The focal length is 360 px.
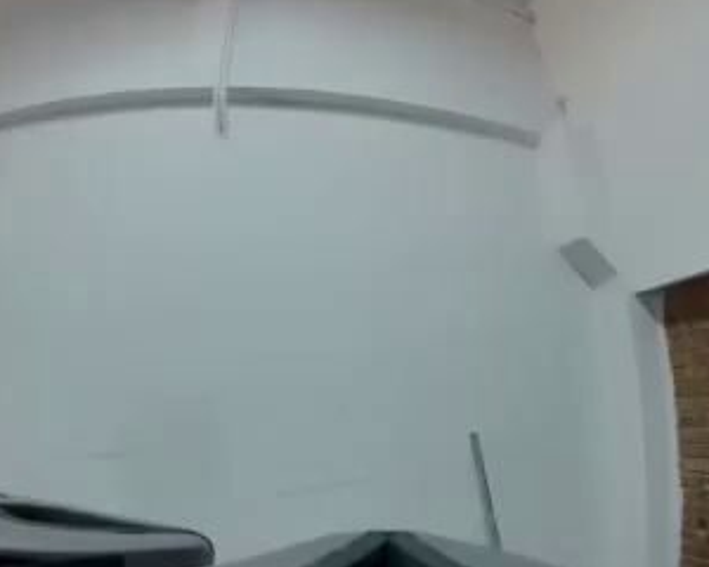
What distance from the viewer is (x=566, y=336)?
1.137 meters

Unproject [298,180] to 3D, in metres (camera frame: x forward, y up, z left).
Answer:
(1.093, 0.314, 0.170)

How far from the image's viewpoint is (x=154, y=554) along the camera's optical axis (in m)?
0.097

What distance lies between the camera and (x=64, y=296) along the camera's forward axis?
0.861 meters

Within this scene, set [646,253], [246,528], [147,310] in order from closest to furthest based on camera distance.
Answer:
1. [246,528]
2. [147,310]
3. [646,253]

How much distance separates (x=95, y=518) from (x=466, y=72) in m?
1.620

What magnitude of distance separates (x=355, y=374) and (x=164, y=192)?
0.763m

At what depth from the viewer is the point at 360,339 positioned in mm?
988

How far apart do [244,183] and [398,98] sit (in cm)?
59.2

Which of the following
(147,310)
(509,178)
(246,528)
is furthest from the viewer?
(509,178)

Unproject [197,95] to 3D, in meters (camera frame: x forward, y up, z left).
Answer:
(1.083, 0.612, 0.505)

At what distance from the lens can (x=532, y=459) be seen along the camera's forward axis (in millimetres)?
978

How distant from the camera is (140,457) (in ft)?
2.574

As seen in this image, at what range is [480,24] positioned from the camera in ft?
4.735

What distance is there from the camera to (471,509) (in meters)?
0.895

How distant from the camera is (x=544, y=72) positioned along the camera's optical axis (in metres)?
1.454

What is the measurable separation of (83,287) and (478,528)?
1.346 meters

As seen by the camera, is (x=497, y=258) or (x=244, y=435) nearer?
(x=244, y=435)

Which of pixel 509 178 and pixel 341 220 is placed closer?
pixel 341 220

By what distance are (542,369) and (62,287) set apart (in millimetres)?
1491

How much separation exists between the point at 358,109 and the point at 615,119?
3.193ft

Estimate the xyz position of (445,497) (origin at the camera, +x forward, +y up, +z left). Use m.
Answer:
(0.895, -0.620, -0.260)
